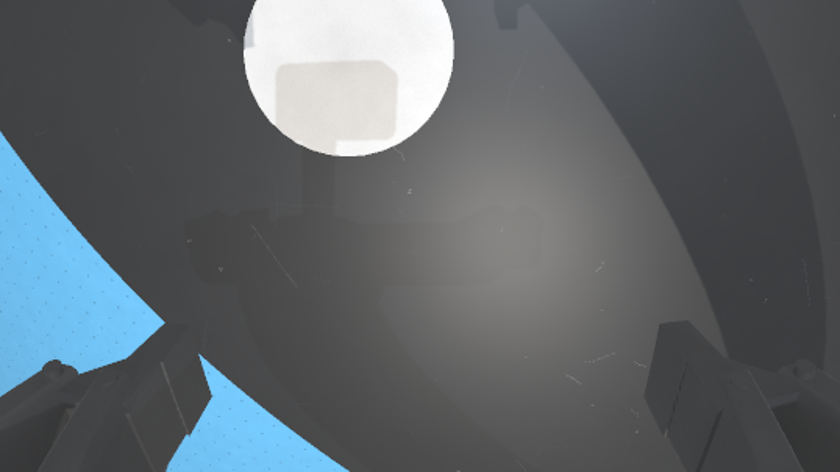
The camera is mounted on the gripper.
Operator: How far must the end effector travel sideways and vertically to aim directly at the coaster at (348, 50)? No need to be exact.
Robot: left 4 centimetres / up 6 centimetres
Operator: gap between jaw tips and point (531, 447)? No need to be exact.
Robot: 24 centimetres
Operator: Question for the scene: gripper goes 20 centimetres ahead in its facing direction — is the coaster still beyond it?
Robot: no
